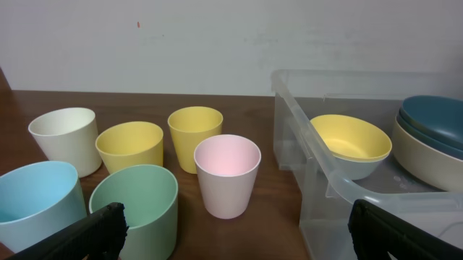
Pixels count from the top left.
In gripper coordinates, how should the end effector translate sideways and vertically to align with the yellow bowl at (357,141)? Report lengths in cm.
right 20.1 centimeters; down 11.0 centimeters

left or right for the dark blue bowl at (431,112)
right

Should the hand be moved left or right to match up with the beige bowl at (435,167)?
right

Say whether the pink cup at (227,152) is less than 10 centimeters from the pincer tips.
no

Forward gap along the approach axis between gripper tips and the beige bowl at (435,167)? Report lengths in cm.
approx. 18.3 centimeters

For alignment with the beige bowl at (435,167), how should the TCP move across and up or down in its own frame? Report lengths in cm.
right 26.6 centimeters; down 10.5 centimeters

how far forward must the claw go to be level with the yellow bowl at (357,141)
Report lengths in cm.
approx. 26.1 centimeters

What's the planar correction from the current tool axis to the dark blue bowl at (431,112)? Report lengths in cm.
right 28.4 centimeters; down 5.0 centimeters

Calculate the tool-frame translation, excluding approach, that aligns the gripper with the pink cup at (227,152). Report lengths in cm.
left 0.7 centimeters; down 8.7 centimeters

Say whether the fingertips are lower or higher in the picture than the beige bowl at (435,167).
lower

